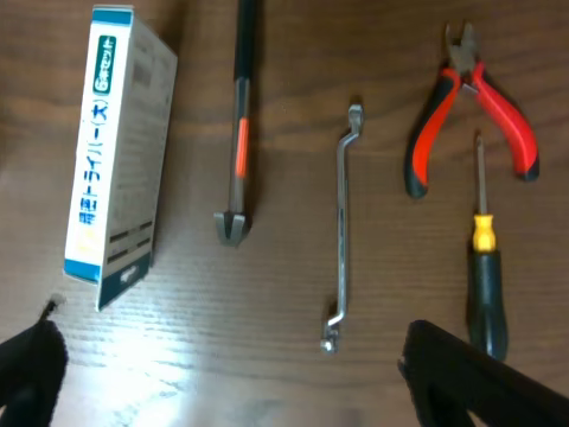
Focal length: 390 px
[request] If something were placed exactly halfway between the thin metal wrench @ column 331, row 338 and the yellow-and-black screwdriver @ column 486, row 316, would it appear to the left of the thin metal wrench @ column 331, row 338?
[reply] No.
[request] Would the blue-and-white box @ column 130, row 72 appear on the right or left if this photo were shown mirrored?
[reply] Right.
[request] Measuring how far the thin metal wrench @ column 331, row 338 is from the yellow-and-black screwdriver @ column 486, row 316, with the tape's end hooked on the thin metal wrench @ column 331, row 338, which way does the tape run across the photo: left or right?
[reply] Right.
